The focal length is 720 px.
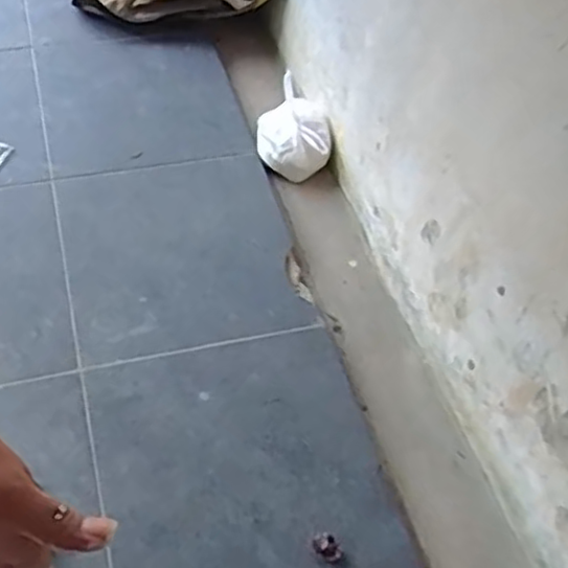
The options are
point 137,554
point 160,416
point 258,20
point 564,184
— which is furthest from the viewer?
point 258,20

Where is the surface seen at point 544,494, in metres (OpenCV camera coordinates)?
(0.316, 0.257, 0.940)

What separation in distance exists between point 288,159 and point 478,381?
1.701 ft

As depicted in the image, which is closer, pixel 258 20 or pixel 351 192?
pixel 351 192

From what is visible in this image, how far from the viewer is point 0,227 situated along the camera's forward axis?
45.53 inches

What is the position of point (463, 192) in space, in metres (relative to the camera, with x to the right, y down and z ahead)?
(0.232, -0.120, 0.965)

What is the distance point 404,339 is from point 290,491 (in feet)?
1.066

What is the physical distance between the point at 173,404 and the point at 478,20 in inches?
26.05

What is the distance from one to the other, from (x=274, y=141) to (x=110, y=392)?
551 mm

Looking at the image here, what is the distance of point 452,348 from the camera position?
3.541 feet

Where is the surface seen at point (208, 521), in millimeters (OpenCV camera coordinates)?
(-101, 311, 953)

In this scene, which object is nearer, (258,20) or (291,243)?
(291,243)

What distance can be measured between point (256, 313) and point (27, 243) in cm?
39.7

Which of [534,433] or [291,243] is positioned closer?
[534,433]

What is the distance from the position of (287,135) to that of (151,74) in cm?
33.2

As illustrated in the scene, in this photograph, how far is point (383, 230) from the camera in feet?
3.944

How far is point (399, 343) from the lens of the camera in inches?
46.04

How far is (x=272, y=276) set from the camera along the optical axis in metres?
1.154

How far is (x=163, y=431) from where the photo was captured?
3.310 ft

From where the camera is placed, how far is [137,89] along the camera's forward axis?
1373mm

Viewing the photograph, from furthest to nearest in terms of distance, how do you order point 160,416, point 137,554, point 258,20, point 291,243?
point 258,20, point 291,243, point 160,416, point 137,554

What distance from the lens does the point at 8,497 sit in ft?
1.133

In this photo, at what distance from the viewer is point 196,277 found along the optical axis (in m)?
1.142
